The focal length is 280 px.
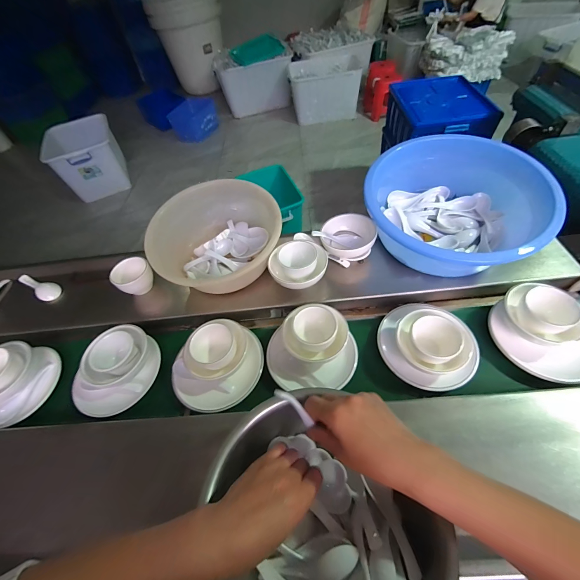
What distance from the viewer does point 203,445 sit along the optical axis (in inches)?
17.70

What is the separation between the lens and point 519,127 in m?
0.924

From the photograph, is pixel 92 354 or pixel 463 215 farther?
pixel 463 215

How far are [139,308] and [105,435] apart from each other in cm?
25.6

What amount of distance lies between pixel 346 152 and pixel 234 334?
251.9 cm

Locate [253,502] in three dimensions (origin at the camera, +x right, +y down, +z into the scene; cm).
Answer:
(-3.4, 19.7, 26.4)

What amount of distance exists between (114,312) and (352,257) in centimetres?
53.7

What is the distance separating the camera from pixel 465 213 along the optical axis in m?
0.611

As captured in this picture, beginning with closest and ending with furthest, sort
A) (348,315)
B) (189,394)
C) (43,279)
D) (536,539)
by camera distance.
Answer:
1. (536,539)
2. (189,394)
3. (348,315)
4. (43,279)

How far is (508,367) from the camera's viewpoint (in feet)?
1.594

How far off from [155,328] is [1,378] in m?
0.265

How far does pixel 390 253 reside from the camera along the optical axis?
1.975 ft

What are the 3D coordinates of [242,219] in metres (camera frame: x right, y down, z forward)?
(-0.114, -0.169, 0.678)

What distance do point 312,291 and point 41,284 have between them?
63.3cm

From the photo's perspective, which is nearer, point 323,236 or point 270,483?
point 270,483

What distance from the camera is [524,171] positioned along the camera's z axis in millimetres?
528

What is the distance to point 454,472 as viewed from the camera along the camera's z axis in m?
0.249

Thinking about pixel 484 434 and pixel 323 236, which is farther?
pixel 323 236

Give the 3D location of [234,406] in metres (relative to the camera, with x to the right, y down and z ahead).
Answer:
(-0.093, 0.195, 0.475)

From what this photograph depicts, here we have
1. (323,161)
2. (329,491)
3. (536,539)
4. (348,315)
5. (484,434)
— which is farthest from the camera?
(323,161)

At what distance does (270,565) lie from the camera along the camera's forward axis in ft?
1.026

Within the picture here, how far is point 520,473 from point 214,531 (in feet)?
1.277

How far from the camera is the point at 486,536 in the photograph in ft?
0.747
